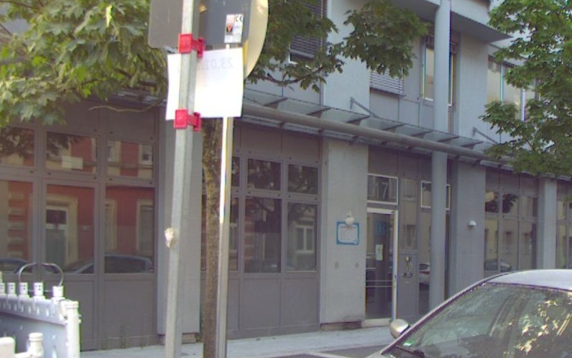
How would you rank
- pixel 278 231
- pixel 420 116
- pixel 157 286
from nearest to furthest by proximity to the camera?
pixel 157 286 → pixel 278 231 → pixel 420 116

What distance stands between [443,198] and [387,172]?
4.01ft

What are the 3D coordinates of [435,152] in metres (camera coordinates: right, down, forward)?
(2.97, -0.51, 14.29)

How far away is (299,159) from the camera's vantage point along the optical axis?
1275 cm

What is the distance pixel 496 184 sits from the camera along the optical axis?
16.9 metres

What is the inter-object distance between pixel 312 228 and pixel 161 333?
3.85m

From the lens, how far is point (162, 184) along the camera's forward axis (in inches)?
425

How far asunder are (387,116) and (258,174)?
2846 millimetres

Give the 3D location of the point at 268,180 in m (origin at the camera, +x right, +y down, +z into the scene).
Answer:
(-0.35, 0.05, 14.41)

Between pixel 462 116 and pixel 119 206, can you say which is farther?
pixel 119 206

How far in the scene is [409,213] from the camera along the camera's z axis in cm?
1769

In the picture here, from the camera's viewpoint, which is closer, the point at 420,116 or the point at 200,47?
the point at 200,47

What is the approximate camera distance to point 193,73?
235 centimetres

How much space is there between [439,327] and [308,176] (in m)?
9.74

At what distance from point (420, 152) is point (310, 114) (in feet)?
15.0

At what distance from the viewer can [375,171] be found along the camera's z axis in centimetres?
1410

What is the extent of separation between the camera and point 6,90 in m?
5.38

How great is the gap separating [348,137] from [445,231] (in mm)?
4699

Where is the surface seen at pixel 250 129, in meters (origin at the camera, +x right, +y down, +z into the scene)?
(-0.58, -0.78, 12.07)

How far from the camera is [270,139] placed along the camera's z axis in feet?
40.5

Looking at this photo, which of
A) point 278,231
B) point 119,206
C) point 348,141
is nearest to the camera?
point 278,231

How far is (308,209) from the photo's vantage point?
13434 millimetres

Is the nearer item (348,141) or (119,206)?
(348,141)
